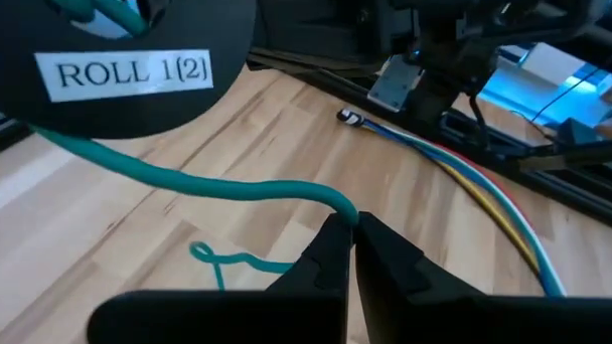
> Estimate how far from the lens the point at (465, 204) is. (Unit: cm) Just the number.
40.1
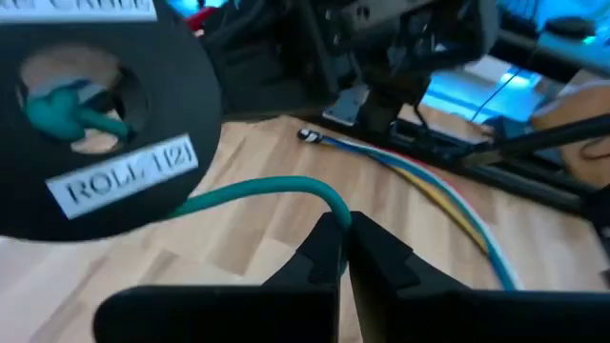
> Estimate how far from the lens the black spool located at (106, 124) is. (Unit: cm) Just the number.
8.0
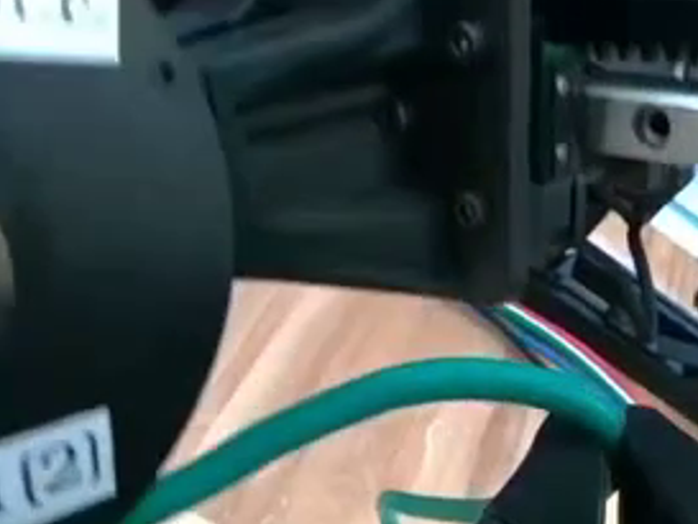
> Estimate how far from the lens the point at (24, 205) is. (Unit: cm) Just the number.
7.3
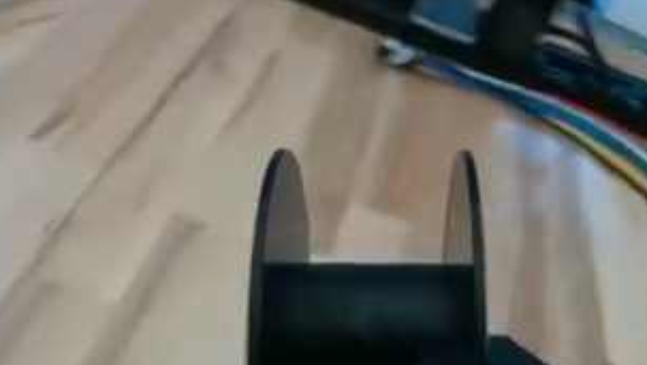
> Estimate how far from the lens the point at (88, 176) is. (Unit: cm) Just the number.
38.3
